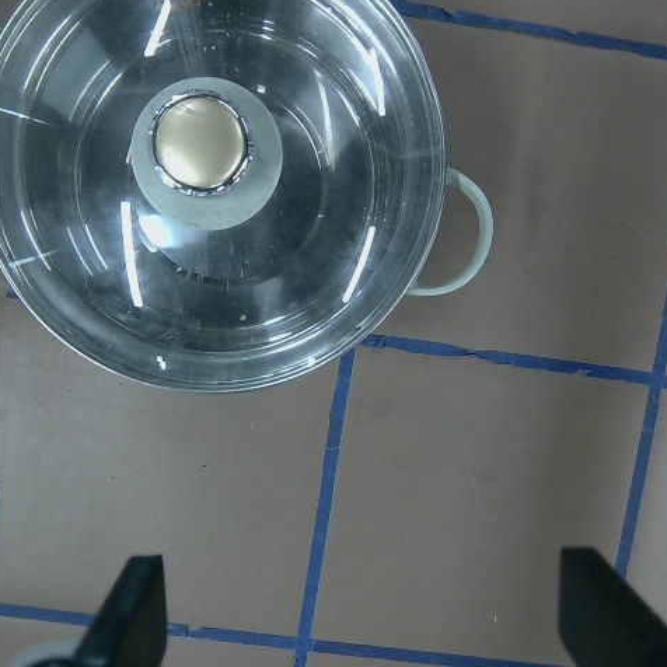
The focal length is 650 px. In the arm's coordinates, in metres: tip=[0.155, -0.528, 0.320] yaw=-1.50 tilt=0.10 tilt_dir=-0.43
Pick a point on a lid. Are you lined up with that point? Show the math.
Lid: at (209, 170)
Where the gripper would land: (307, 400)
Gap right in the picture ≈ -0.045 m
Gap up in the picture ≈ 0.125 m
Picture right, in the arm's axes = (cos(yaw), sin(yaw)) = (cos(-1.50), sin(-1.50)) = (0.071, -0.997)
Picture up, in the arm's axes = (-sin(yaw), cos(yaw)) = (0.997, 0.071)
Move = gap right × picture right + gap up × picture up = -0.045 × (0.071, -0.997) + 0.125 × (0.997, 0.071) = (0.121, 0.054) m
Target = tip + move = (0.155, -0.528) + (0.121, 0.054) = (0.276, -0.474) m
Distance to move = √(0.121² + 0.054²) = 0.133 m
Lined up (within 0.02 m)? 0.133 ≥ 0.02, so no
